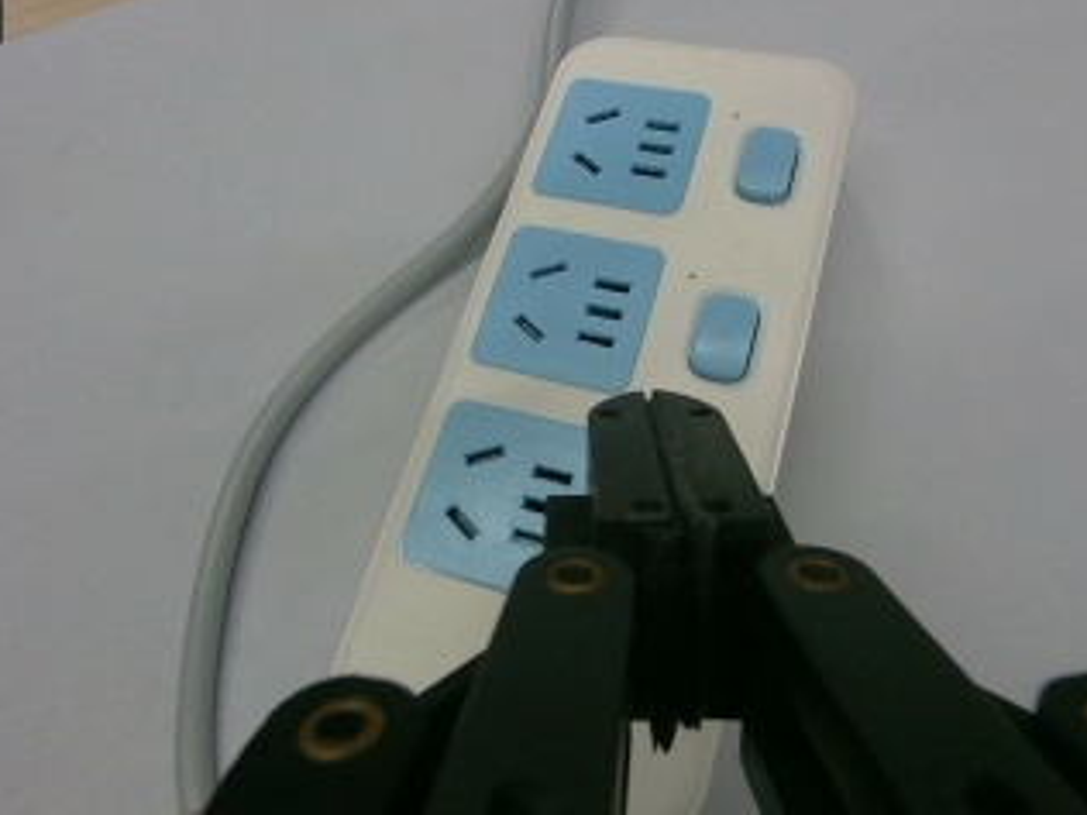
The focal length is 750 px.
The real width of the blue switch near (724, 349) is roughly 11 mm.
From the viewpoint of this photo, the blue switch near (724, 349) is 146 mm away.
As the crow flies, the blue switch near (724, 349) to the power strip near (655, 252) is 27 mm.
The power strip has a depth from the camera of 157 mm.
